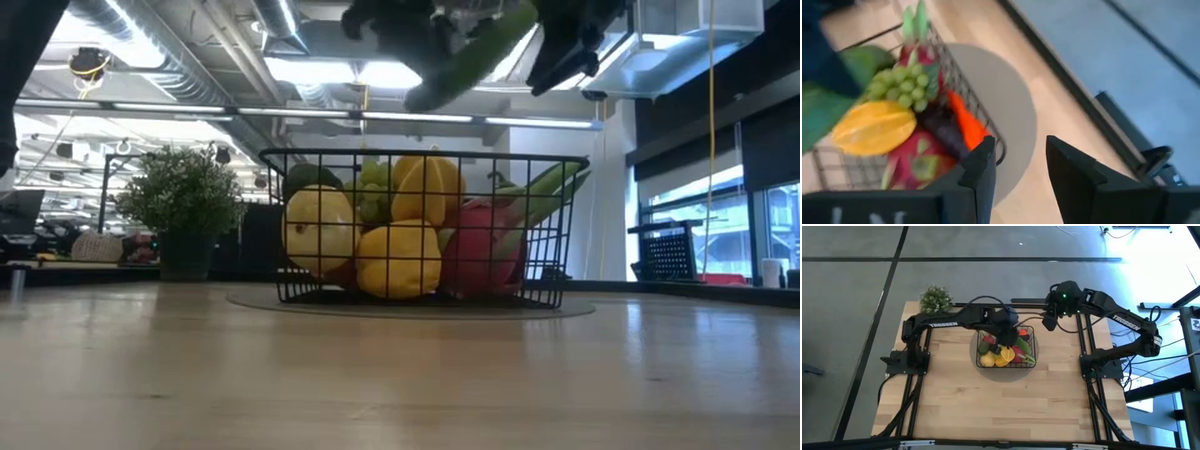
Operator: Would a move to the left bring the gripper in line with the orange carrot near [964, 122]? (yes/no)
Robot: yes
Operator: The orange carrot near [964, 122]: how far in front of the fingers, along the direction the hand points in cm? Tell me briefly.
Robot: I'd say 18.1 centimeters.
